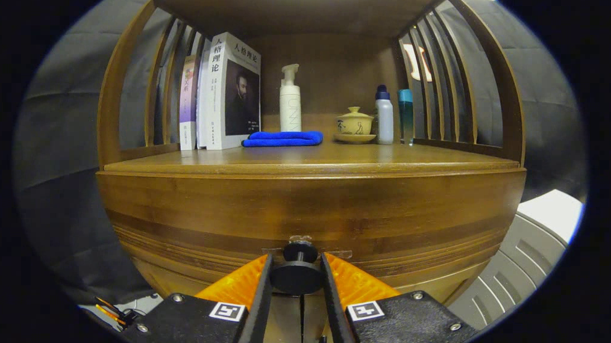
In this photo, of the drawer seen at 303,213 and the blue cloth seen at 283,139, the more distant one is the blue cloth.
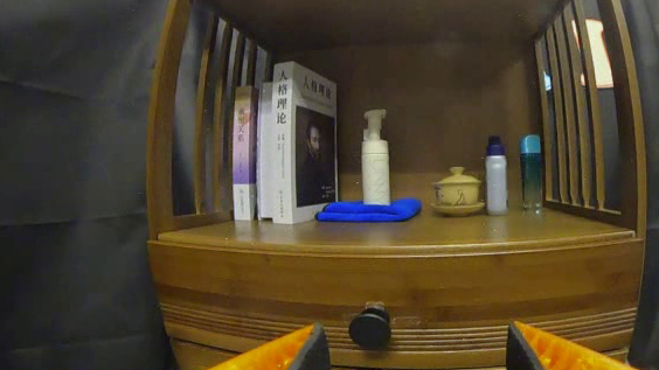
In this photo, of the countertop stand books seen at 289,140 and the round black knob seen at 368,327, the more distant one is the countertop stand books.
